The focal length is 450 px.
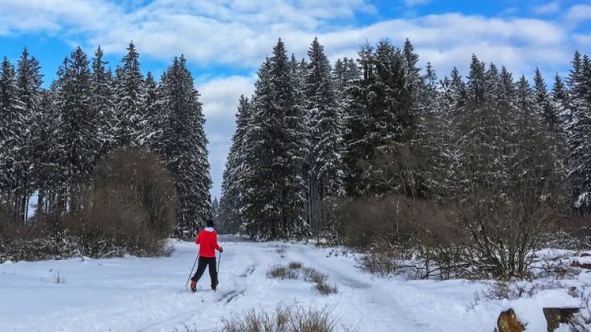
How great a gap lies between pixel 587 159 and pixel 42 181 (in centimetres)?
4759

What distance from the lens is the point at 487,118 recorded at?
12391 mm

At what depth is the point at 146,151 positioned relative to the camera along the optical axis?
25.5 m

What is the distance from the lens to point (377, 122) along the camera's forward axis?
89.6 ft

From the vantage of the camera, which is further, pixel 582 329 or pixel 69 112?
pixel 69 112

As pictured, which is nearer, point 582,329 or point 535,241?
point 582,329

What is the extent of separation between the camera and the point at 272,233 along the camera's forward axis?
127ft

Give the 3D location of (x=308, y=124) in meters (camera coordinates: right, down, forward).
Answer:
(1.27, -4.08, 43.97)

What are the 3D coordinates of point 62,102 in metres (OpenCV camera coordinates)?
(-20.45, -5.55, 39.12)

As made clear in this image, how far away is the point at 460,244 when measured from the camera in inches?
483

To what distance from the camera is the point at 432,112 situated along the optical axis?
23.4m

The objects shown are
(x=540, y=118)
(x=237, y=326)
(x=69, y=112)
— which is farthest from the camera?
(x=69, y=112)

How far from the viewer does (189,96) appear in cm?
4594

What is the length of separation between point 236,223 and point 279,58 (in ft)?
107

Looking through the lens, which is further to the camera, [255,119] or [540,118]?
[255,119]

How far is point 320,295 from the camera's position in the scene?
397 inches

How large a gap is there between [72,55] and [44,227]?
97.8 feet

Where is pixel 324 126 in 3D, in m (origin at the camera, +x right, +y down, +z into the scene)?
(2.69, -3.76, 42.16)

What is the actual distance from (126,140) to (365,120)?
81.6ft

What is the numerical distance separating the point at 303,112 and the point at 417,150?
2472 centimetres

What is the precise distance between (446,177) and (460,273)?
2.74m

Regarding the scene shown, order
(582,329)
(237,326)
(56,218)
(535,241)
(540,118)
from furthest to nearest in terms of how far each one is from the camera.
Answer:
(56,218), (540,118), (535,241), (237,326), (582,329)

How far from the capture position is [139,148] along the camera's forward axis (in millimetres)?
25438
